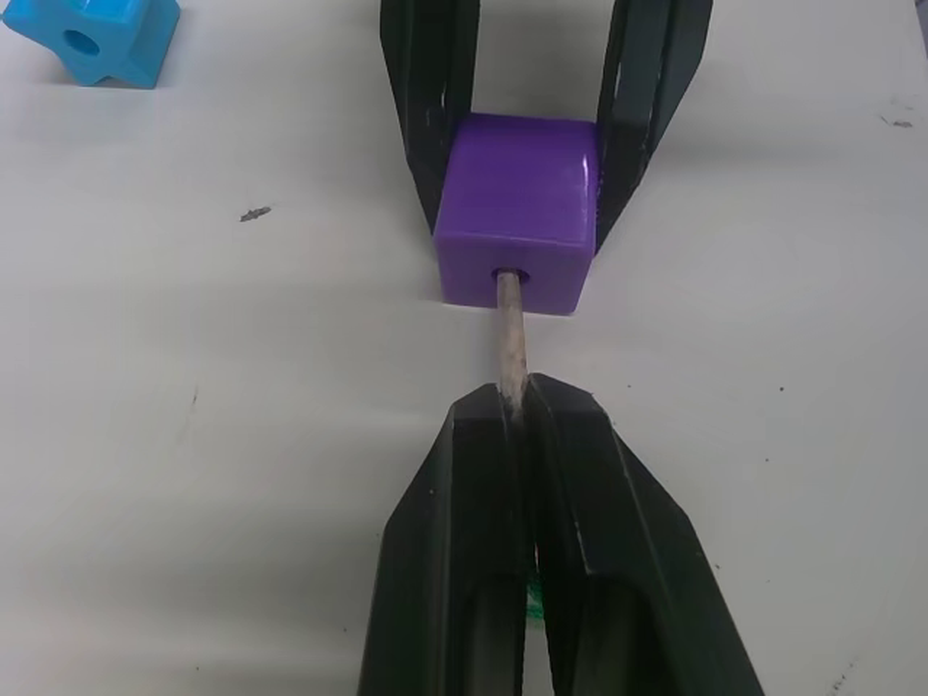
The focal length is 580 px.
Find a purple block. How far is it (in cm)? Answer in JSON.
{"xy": [519, 210], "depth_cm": 10.2}
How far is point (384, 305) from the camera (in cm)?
12.6
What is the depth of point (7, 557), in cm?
11.2
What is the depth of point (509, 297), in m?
0.109
